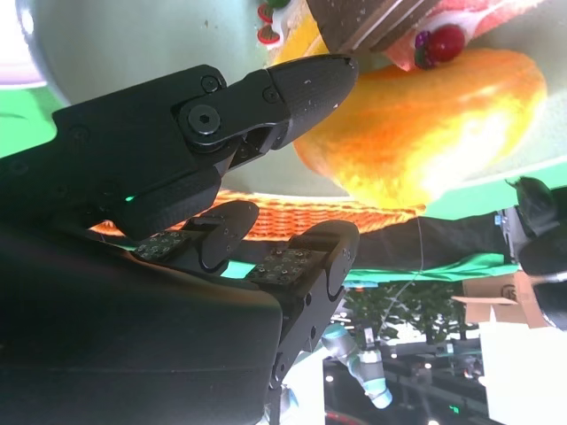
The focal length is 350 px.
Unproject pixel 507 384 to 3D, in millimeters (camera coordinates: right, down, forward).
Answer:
(1440, 1133, 2231)

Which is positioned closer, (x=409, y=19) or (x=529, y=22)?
(x=409, y=19)

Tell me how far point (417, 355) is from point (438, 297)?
1.504 meters

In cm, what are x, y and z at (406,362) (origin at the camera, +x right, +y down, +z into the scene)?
(179.5, 227.5, 516.0)

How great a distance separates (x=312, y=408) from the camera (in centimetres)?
185.9

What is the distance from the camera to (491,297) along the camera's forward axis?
1983 mm

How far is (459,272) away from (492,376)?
1.826 meters

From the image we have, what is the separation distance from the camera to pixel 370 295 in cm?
429.9

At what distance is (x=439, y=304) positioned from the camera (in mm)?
4131

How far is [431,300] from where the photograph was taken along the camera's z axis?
4150mm

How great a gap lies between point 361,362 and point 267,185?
3.726 feet

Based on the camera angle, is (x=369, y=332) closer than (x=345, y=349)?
Yes

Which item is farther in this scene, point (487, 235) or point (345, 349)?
point (345, 349)

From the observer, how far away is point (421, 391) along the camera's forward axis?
5042 millimetres

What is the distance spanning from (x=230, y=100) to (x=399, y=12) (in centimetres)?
6.8

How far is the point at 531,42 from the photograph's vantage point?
14.6 cm

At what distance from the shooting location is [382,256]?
0.970 m
